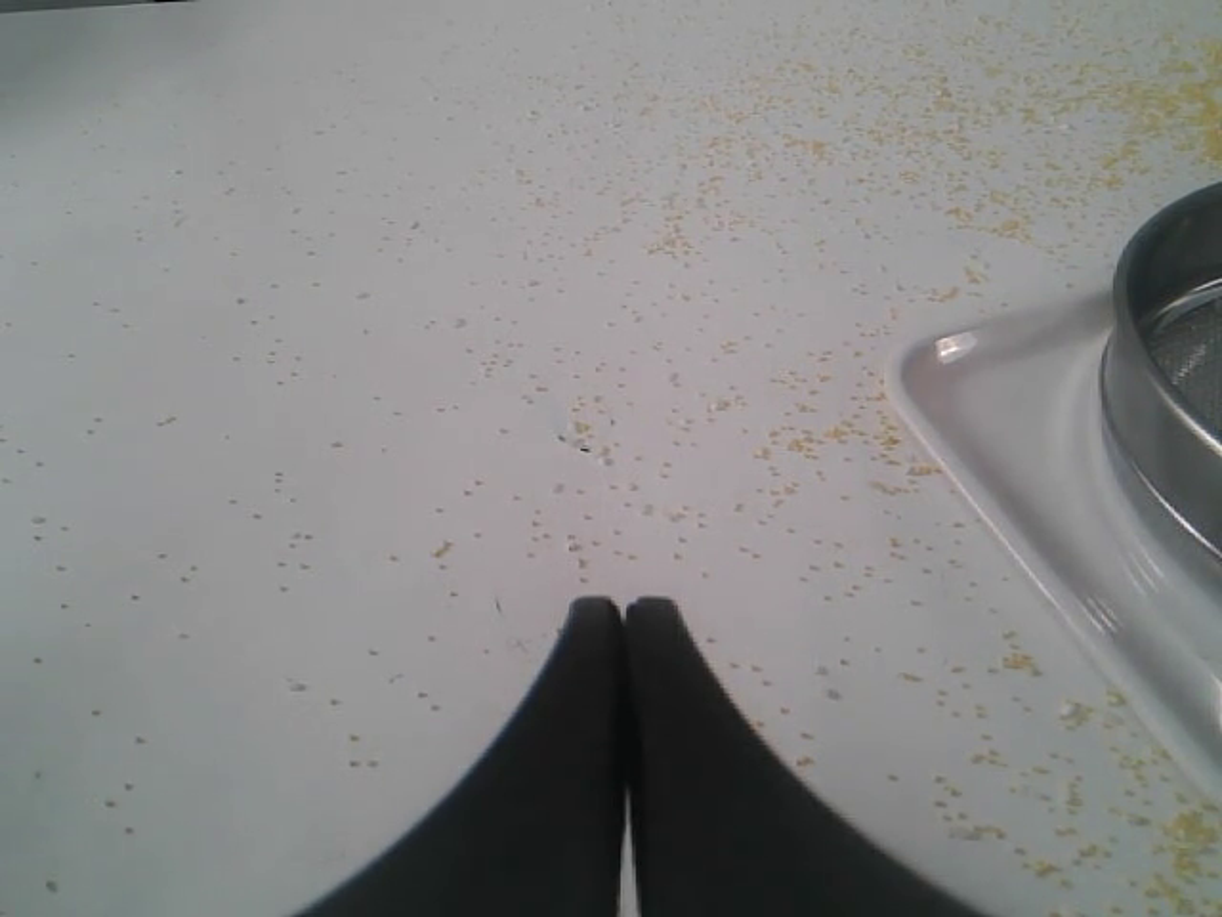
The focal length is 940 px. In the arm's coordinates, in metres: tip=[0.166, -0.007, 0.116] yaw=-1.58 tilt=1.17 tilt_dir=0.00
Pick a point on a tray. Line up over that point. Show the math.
Tray: pixel (1014, 440)
Where the gripper would land: below the image
Error right in the image ≈ 0.130 m
Error up in the image ≈ 0.158 m
Image right, in the arm's axes = (cos(yaw), sin(yaw)) = (cos(-1.58), sin(-1.58)) = (-0.009, -1.000)
Image up, in the arm's axes = (-sin(yaw), cos(yaw)) = (1.000, -0.009)
Move = error right × image right + error up × image up = 0.130 × (-0.009, -1.000) + 0.158 × (1.000, -0.009) = (0.157, -0.131) m
Goal = tip + move = (0.166, -0.007) + (0.157, -0.131) = (0.323, -0.138) m
Length of the move = √(0.157² + (-0.131)²) = 0.204 m
Lined up before the move (within 0.02 m)? 0.204 ≥ 0.02, so no
